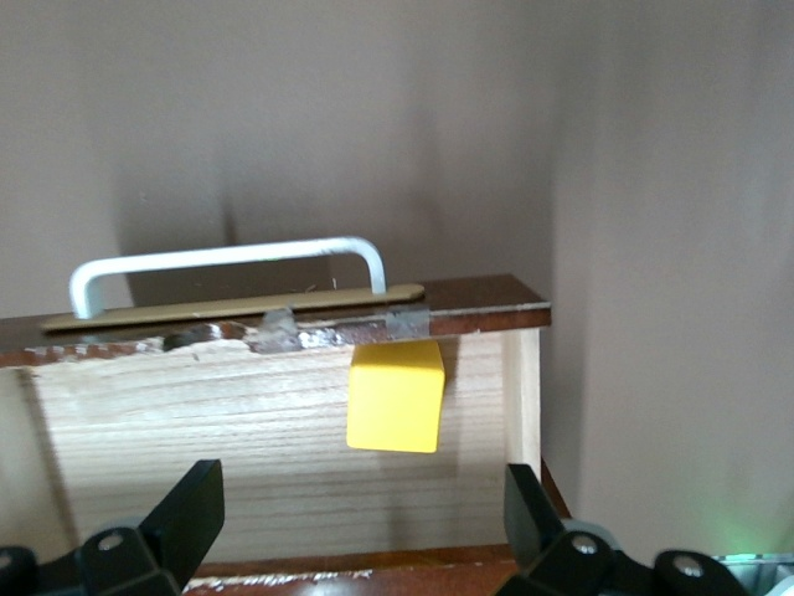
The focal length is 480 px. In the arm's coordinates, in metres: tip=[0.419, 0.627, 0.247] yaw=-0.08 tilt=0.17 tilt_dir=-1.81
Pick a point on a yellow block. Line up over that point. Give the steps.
Yellow block: at (397, 397)
Spot straight below the gripper: (382, 363)
Gap right in the picture ~ 0.008 m
Gap up in the picture ~ -0.019 m
Picture right, in the arm's axes = (cos(yaw), sin(yaw)) = (cos(-0.08), sin(-0.08)) = (0.997, -0.080)
Picture up, in the arm's axes = (-sin(yaw), cos(yaw)) = (0.080, 0.997)
Move = gap right * picture right + gap up * picture up = 0.008 * (0.997, -0.080) + (-0.019) * (0.080, 0.997) = (0.006, -0.020) m
New position = tip + move = (0.419, 0.627) + (0.006, -0.020) = (0.425, 0.607) m
Length of the move = sqrt(0.006**2 + (-0.020)**2) = 0.021 m
Lined up before the move (within 0.02 m)? 0.021 >= 0.02, so no
